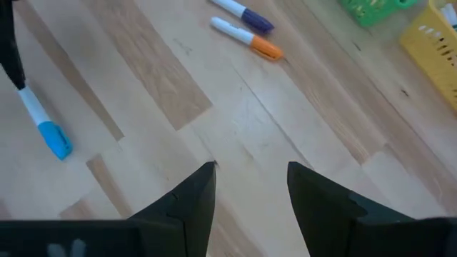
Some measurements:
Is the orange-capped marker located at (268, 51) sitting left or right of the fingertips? Right
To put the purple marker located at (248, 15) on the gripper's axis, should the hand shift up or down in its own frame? Up
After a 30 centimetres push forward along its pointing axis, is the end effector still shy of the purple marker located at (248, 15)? No
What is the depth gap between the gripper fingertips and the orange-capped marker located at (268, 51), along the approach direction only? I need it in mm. 169 millimetres
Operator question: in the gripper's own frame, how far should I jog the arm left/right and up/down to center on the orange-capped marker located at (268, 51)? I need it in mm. 32 millimetres right, 47 millimetres up
